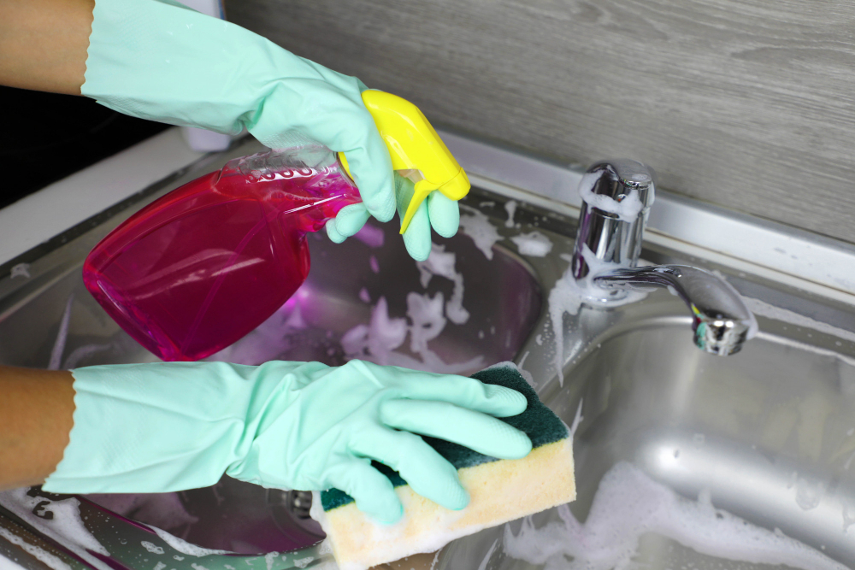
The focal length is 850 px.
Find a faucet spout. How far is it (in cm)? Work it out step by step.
Pixel: (699, 297)
Edges: (616, 268), (756, 332)
Apparent size = sqrt((756 - 616)^2 + (332 - 268)^2) = 154 px
True size ≈ 9.2 cm
Depth = focal length * true size / apparent size = 850 * 9.2 / 154 = 50.8 cm
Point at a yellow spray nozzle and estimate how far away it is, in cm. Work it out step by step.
Pixel: (414, 149)
Edges: (371, 90), (451, 199)
Apparent size = sqrt((451 - 371)^2 + (199 - 90)^2) = 135 px
True size ≈ 8.7 cm
Depth = focal length * true size / apparent size = 850 * 8.7 / 135 = 54.8 cm
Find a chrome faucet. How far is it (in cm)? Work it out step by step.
Pixel: (622, 251)
Edges: (580, 190), (739, 349)
Apparent size = sqrt((739 - 580)^2 + (349 - 190)^2) = 225 px
True size ≈ 16.0 cm
Depth = focal length * true size / apparent size = 850 * 16.0 / 225 = 60.4 cm
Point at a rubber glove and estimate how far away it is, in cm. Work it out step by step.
Pixel: (280, 429)
Edges: (74, 429), (526, 436)
Apparent size = sqrt((526 - 74)^2 + (436 - 429)^2) = 452 px
True size ≈ 26.2 cm
Depth = focal length * true size / apparent size = 850 * 26.2 / 452 = 49.3 cm
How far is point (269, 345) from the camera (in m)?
0.797
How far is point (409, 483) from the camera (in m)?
0.455
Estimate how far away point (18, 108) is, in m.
0.705
